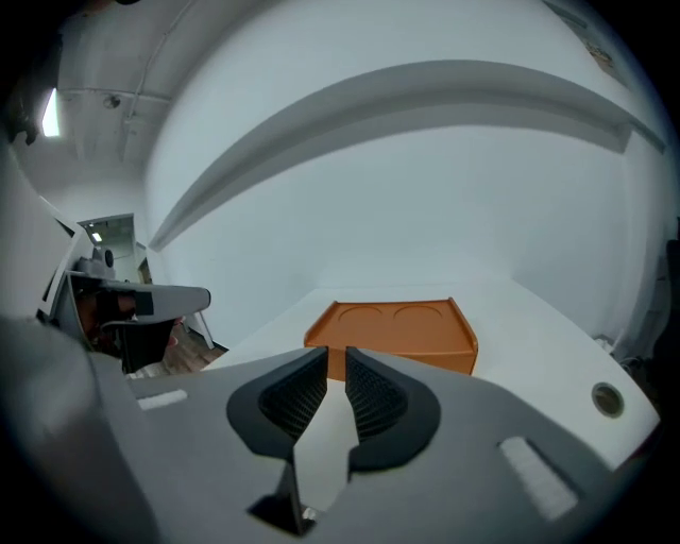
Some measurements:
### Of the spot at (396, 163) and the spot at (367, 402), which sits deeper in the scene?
spot at (396, 163)

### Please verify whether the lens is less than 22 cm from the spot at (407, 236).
Nope.

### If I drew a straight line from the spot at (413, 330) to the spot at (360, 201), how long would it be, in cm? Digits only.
50.2

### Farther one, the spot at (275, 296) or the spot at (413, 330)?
spot at (275, 296)

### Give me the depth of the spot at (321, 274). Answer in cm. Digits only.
71.2

